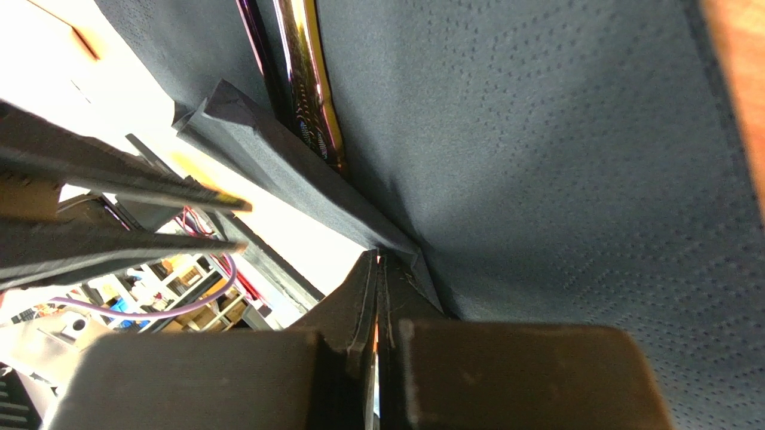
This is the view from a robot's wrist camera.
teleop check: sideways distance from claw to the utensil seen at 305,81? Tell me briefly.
About 1.8 cm to the left, I think.
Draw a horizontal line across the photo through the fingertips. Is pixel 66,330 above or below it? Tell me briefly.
Pixel 66,330 appears below the fingertips in the photo.
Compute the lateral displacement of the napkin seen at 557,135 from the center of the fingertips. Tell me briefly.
About 3.0 cm to the right.
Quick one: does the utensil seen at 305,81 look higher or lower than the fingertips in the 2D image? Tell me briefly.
The utensil seen at 305,81 is higher in the 2D image.
